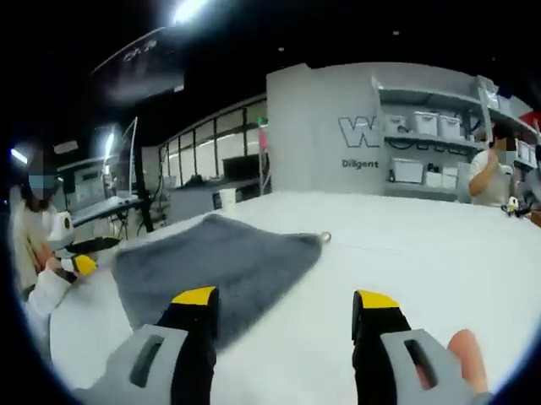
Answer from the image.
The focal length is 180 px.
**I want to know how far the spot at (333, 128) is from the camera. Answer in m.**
2.398 metres

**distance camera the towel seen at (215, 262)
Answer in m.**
0.296 metres

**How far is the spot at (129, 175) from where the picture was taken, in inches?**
14.9 inches

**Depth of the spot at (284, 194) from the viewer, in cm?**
104.1 centimetres

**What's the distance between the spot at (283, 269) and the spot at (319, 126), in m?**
2.667 metres

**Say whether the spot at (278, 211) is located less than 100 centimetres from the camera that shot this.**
yes

